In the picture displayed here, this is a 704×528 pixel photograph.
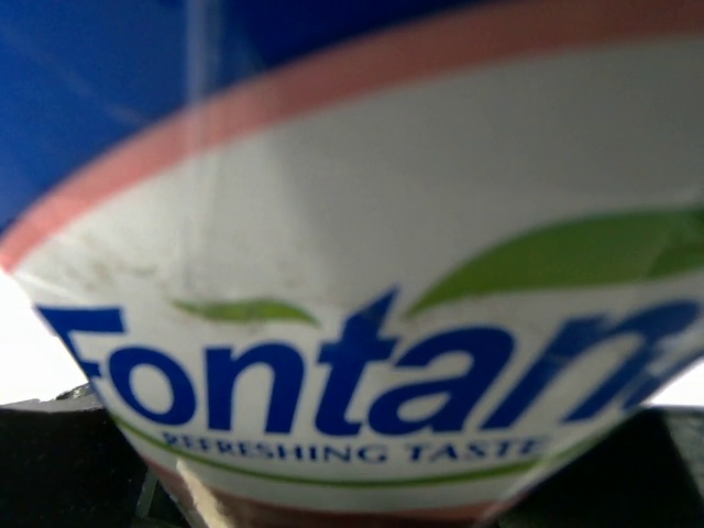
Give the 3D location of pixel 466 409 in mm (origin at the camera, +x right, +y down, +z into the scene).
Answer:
(8, 10, 29)

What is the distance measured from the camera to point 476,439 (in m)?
0.031

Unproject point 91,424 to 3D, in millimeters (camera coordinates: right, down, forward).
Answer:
(-20, 12, 33)

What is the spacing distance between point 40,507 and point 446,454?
2.8 cm

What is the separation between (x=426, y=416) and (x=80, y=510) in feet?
0.080

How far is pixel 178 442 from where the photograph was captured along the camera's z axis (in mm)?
31

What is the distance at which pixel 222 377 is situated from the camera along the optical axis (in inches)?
1.18

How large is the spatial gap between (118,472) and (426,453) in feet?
0.072

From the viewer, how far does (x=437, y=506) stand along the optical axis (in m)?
0.029

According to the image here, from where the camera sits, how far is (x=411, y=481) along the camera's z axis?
2.9cm

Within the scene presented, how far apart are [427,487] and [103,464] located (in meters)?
0.024

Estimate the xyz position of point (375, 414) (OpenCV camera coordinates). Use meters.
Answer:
(0.002, 0.010, 0.029)

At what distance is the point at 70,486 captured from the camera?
30mm

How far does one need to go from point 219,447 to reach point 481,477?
19 millimetres

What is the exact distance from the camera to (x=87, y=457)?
3.1 cm

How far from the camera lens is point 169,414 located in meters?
0.032

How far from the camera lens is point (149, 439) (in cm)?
3.2

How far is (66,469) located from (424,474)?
25mm
